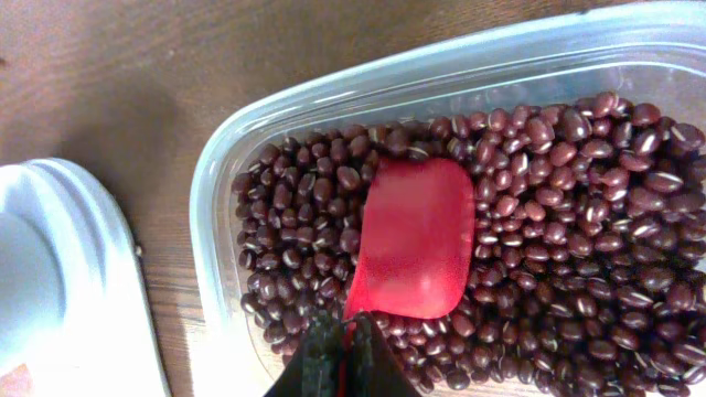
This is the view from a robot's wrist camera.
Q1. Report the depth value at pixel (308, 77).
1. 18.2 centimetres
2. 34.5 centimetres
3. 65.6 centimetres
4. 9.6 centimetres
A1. 1.

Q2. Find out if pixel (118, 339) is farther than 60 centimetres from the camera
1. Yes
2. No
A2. 2.

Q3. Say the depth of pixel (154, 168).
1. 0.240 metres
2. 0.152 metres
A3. 1.

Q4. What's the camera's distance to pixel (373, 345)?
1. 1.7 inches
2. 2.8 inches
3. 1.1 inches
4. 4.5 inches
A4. 2.

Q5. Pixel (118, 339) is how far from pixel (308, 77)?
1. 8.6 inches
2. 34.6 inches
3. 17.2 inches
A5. 1.

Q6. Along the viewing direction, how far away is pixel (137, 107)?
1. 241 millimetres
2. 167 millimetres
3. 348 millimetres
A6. 1.

